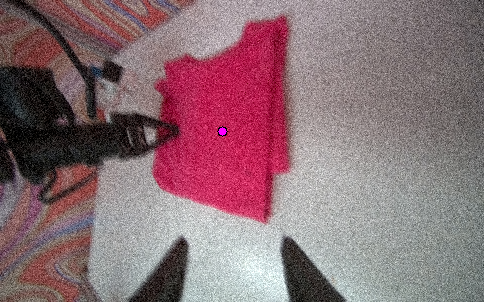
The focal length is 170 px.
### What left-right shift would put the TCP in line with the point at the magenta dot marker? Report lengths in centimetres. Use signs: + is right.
-1.4

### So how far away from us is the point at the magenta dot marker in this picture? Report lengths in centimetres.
25.2

